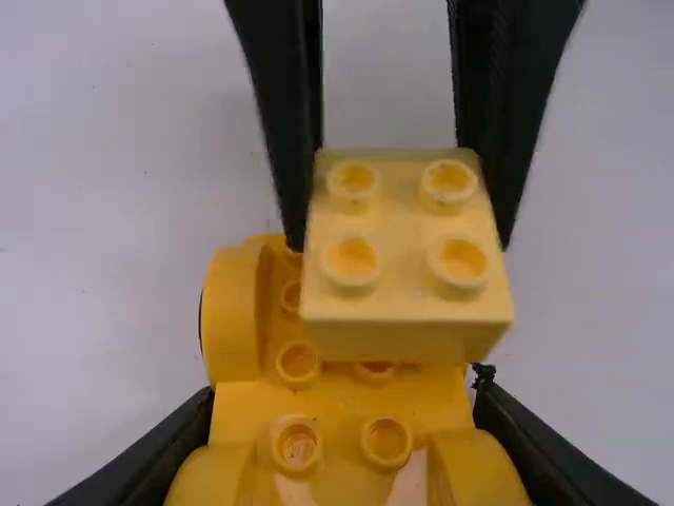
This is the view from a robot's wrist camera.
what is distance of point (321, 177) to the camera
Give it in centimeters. 7.7 centimeters or so.
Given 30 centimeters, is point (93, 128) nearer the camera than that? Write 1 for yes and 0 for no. 1
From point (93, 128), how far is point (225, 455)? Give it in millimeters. Around 156 millimeters.
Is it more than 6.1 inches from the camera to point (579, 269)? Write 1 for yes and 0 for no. 0
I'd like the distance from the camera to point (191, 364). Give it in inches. Around 4.3 inches.
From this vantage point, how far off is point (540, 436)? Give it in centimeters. Roughly 6.6 centimeters.
